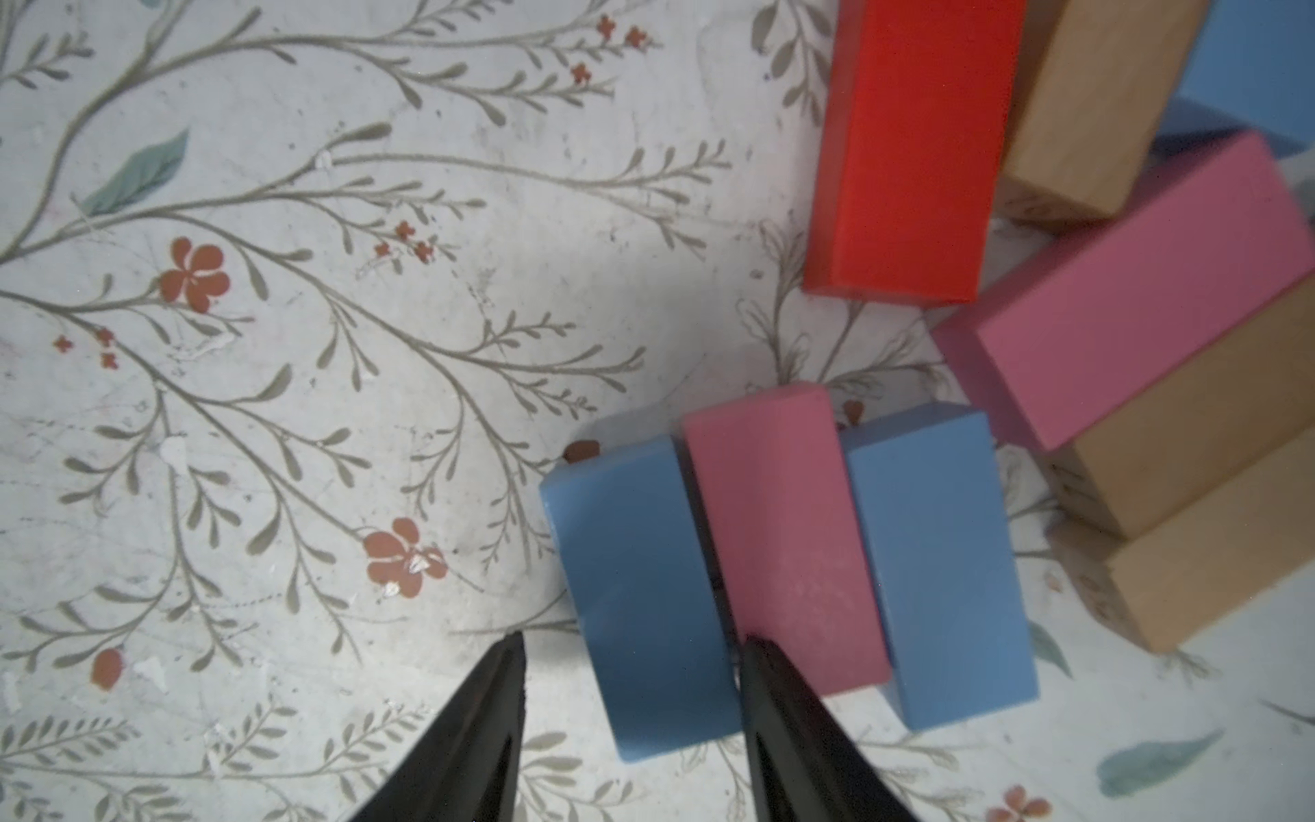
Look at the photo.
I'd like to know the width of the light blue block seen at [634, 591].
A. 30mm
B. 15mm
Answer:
A
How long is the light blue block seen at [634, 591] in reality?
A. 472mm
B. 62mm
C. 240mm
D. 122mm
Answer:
B
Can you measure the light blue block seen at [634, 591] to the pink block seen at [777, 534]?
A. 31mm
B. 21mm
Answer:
A
